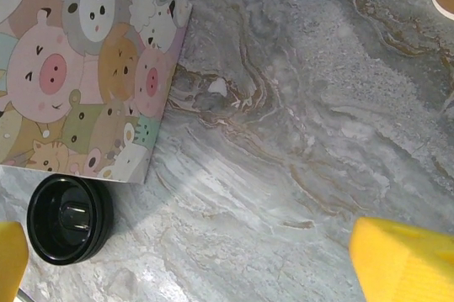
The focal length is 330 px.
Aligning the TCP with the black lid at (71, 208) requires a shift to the left.
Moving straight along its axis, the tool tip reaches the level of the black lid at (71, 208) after eight inches.
